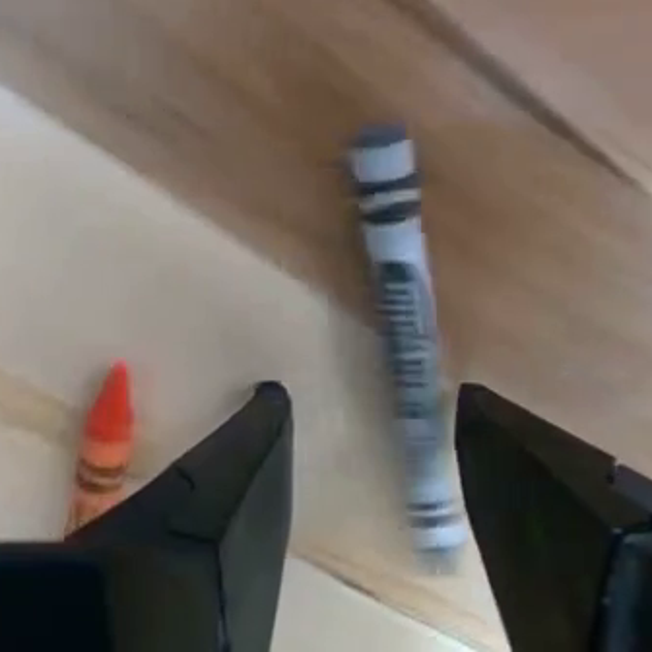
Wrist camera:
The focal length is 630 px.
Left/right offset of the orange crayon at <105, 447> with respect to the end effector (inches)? 1.9 in left or so.
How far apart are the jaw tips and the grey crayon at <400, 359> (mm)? roughly 9 mm
